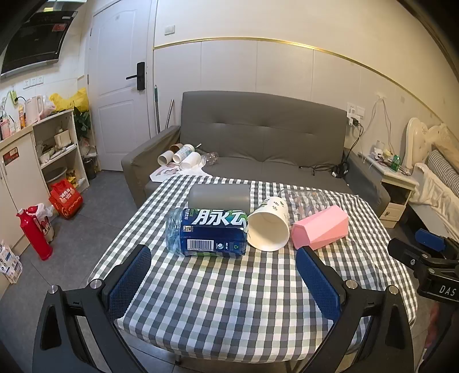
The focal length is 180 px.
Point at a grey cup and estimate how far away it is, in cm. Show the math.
Location: (219, 198)
Edge pixels: (187, 197), (249, 199)
Size in pixels = √((249 - 187)² + (199 - 197)²) = 62 px
Actual size ≈ 10.2 cm
Distance = focal length · actual size / size in pixels = 180 · 10.2 / 62 = 29.6 cm
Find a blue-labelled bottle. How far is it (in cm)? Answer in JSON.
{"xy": [206, 232], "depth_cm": 22.3}
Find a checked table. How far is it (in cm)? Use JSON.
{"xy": [229, 287], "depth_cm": 21.5}
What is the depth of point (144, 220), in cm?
31.9
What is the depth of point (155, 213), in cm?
33.8
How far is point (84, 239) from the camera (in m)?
0.884
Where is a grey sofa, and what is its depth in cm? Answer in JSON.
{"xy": [258, 138], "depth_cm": 108.9}
